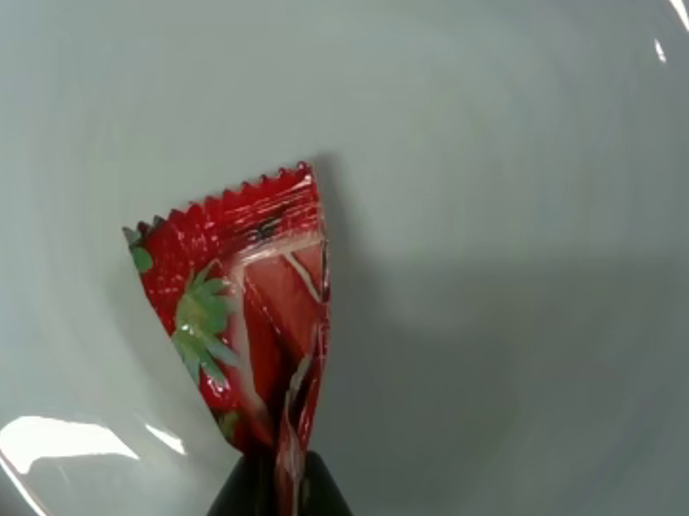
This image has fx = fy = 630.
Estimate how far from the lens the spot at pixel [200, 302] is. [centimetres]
~9.6 centimetres.
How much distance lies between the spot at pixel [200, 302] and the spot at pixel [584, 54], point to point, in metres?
~0.072 metres.
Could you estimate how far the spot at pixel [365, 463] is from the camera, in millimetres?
~102 millimetres.
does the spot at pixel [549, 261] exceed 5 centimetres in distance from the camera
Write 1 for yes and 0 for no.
1
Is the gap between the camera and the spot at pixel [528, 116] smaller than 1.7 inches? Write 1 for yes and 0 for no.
0
